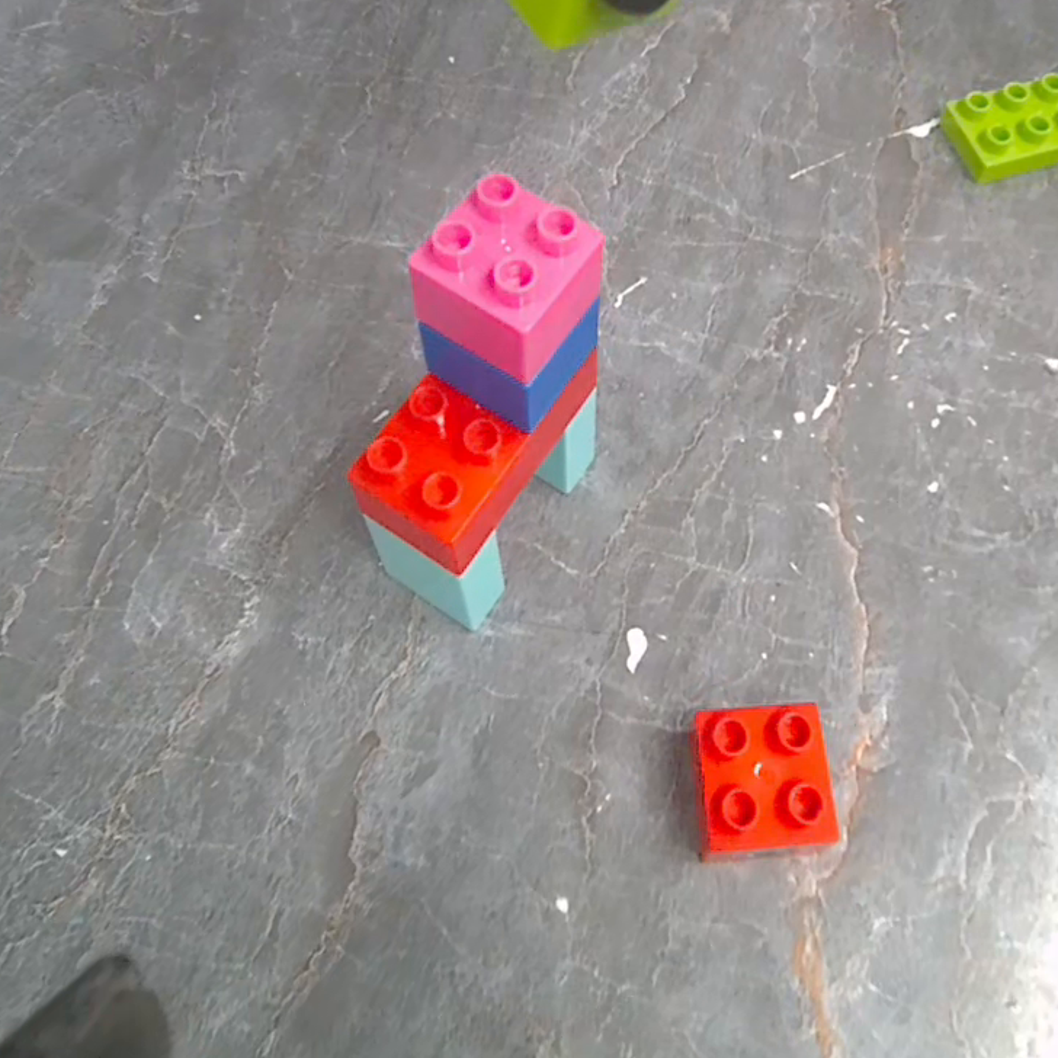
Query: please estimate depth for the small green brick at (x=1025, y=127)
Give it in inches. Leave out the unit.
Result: 14
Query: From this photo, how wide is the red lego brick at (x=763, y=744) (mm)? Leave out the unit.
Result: 31
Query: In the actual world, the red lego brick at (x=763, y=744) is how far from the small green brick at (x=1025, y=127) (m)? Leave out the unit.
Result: 0.24
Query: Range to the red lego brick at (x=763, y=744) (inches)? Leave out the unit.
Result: 10
